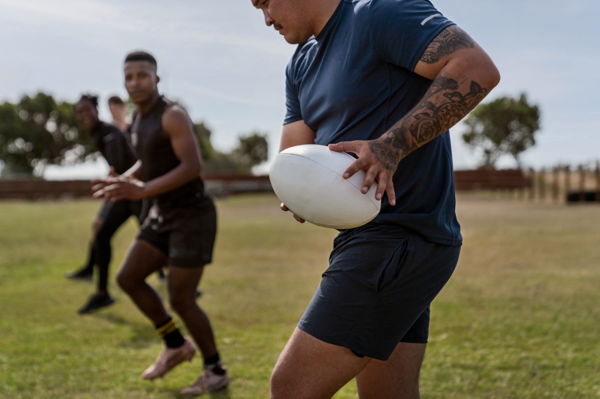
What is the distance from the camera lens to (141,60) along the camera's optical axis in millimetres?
4399

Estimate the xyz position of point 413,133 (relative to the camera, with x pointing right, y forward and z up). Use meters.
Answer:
(0.38, 1.90, 0.22)

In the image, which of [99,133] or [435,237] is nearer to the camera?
[435,237]

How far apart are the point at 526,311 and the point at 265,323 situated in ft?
10.0

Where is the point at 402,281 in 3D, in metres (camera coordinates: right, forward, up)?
(0.38, 2.07, -0.30)

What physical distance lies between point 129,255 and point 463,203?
2601 cm

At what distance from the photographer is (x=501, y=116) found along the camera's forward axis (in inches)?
2579

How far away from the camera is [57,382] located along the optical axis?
14.4 feet

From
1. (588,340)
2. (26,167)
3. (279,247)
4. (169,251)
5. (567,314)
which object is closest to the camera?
(169,251)

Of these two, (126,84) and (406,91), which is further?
(126,84)

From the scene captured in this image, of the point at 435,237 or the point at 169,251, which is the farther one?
the point at 169,251

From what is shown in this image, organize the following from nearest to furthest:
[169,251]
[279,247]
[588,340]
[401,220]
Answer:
[401,220] → [169,251] → [588,340] → [279,247]

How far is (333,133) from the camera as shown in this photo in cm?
224

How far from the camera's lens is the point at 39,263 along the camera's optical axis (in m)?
11.0

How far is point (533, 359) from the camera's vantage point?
4.80m

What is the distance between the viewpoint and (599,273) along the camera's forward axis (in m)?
9.02

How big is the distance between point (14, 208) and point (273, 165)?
92.8ft

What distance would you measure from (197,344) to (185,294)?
15.9 inches

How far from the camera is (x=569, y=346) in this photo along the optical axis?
5147 mm

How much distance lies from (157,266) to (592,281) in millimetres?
6670

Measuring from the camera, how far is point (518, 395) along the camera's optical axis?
158 inches

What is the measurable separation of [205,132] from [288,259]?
59.4m

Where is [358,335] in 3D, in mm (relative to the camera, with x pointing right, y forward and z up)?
(207, 2009, -486)
